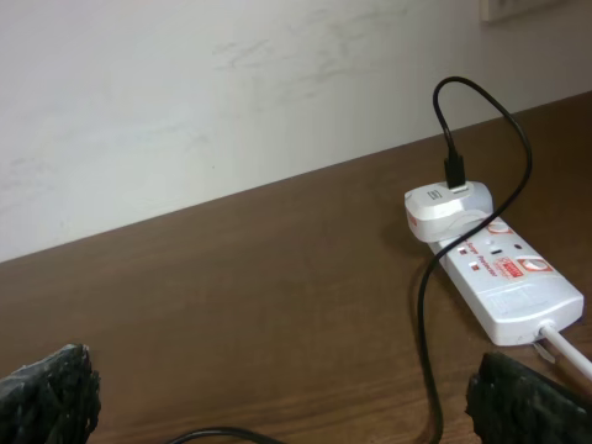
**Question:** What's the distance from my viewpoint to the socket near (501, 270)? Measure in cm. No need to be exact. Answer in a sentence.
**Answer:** Looking through the camera, the socket near (501, 270) is about 30 cm away.

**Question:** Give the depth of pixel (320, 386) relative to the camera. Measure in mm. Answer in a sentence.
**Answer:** Measured from the camera, pixel (320, 386) is 291 mm away.

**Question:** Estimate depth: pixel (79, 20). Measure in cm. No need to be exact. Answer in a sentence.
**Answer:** Pixel (79, 20) sits 50 cm from the camera.

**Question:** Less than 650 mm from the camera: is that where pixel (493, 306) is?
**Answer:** Yes

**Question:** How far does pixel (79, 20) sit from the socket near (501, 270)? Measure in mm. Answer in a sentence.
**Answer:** The distance from the socket near (501, 270) to pixel (79, 20) is 559 mm.

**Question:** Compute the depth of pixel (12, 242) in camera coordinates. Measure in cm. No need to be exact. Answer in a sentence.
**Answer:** The depth of pixel (12, 242) is 64 cm.

